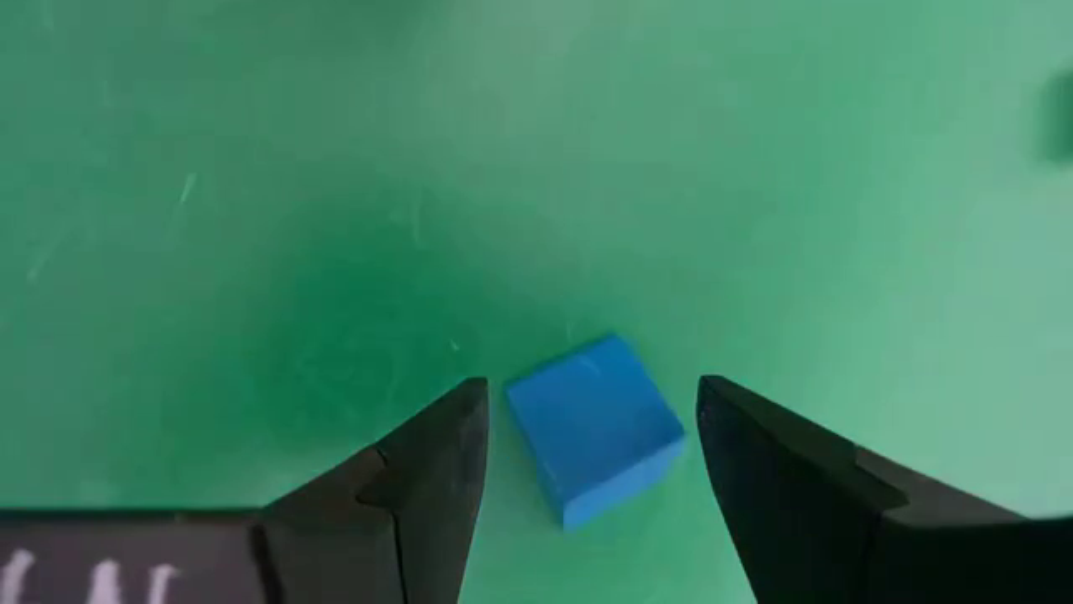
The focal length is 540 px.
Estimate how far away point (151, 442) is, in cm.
10.5
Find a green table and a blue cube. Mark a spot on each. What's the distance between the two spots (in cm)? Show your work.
Green table: pixel (336, 200), depth ≈ 10.9 cm
Blue cube: pixel (597, 426), depth ≈ 11.9 cm
Difference in the image plane ≈ 7.2 cm
Depth difference = 11.9 - 10.9 = 1.0 cm
Distance = sqrt(difference in the image plane^2 + depth difference^2) = sqrt(7.2^2 + 1.0^2) = 7.3 cm
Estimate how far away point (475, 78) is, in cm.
11.4
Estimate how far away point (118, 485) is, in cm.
10.4
